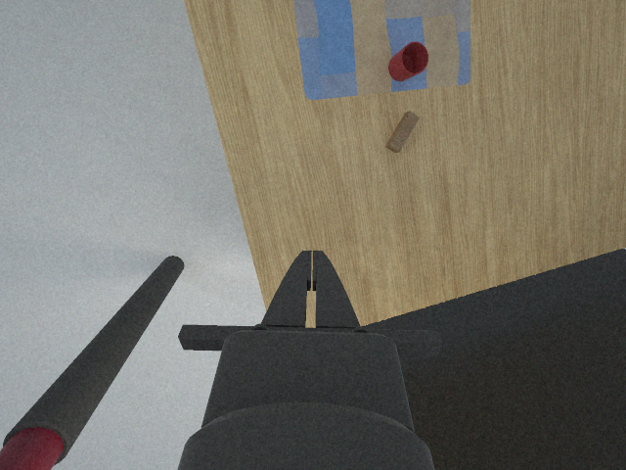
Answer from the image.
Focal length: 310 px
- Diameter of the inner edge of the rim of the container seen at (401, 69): 39 mm
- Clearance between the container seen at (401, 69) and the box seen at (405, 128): 46 mm
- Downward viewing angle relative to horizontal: 73 degrees
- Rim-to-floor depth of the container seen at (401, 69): 39 mm
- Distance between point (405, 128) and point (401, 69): 85 mm
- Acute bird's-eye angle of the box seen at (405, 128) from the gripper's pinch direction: 61 degrees
